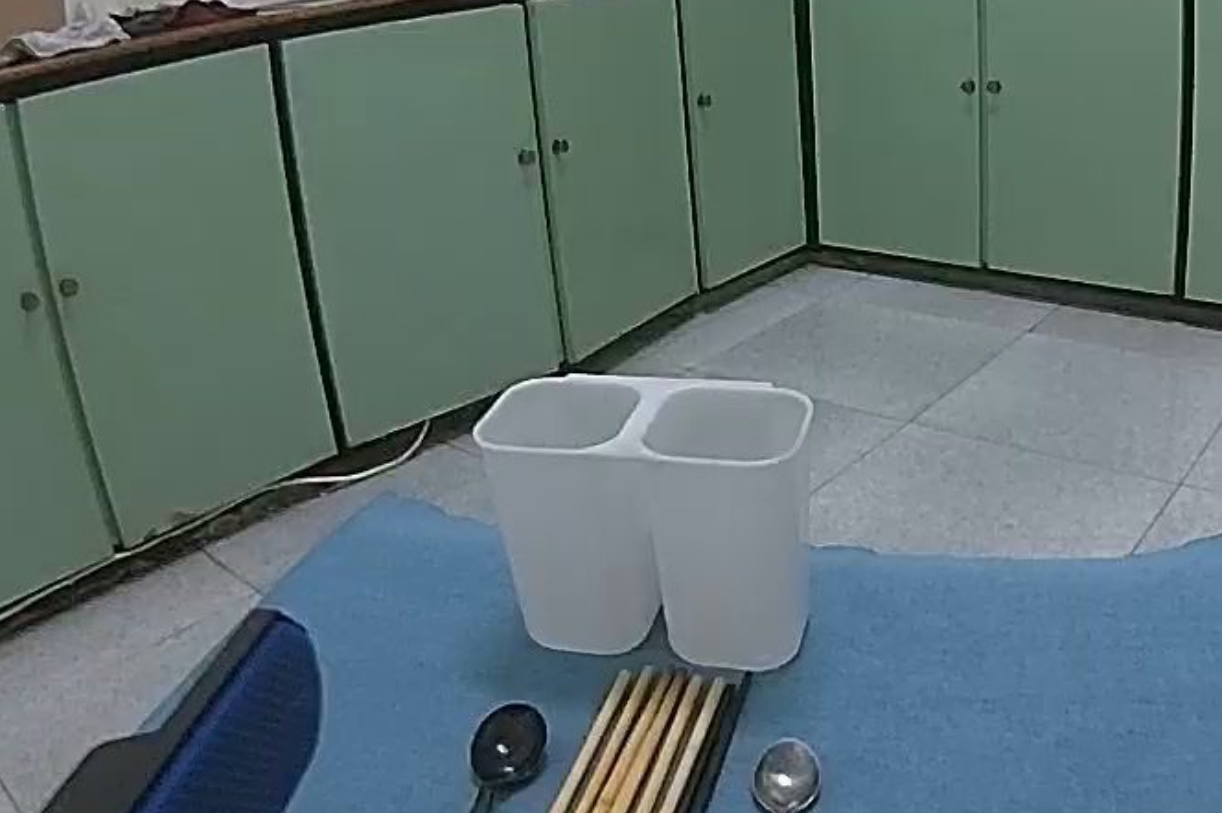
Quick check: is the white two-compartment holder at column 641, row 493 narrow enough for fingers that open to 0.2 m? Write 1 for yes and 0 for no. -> 1
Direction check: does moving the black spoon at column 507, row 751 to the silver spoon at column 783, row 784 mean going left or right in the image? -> Right
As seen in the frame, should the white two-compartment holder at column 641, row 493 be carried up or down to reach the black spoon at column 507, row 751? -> Down
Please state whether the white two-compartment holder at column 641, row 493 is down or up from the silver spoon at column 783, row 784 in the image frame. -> Up
